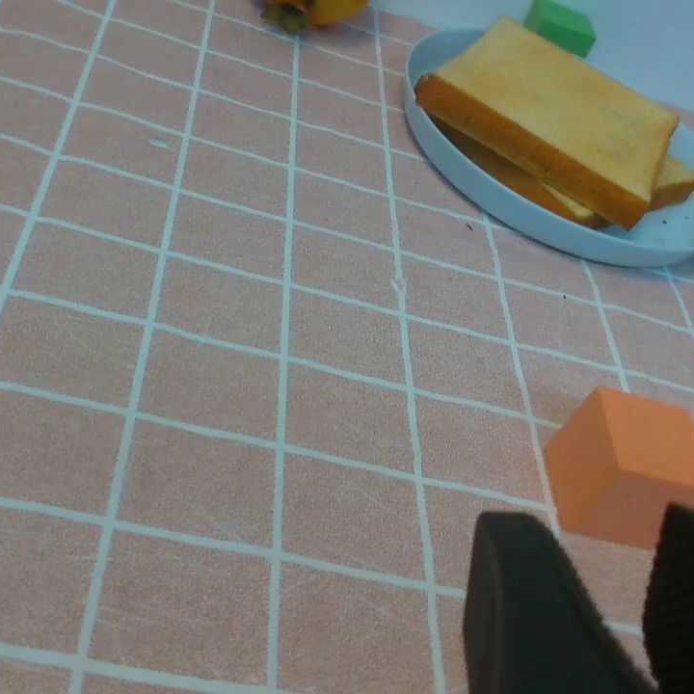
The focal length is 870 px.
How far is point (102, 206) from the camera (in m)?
0.310
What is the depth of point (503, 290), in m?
0.364
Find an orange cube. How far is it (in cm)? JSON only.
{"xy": [625, 451], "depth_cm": 26.4}
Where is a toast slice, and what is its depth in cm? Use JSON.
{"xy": [569, 123], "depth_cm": 40.4}
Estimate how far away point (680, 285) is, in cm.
41.9
